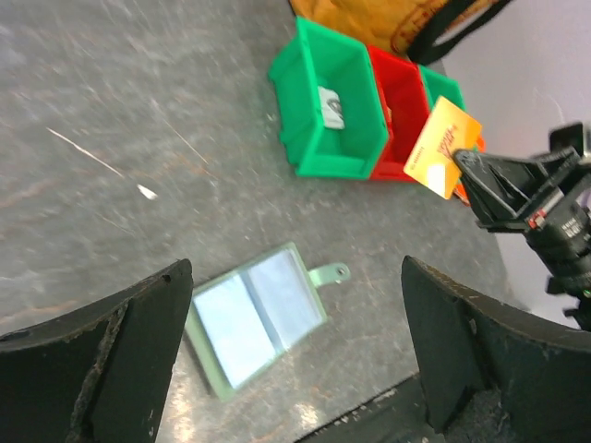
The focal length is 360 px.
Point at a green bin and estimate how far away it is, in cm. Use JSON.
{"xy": [323, 57], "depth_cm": 48.7}
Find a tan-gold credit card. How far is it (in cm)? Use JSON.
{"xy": [450, 129], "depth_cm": 34.7}
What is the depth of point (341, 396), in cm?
42.1
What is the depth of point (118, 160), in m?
0.338
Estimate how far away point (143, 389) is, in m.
0.102
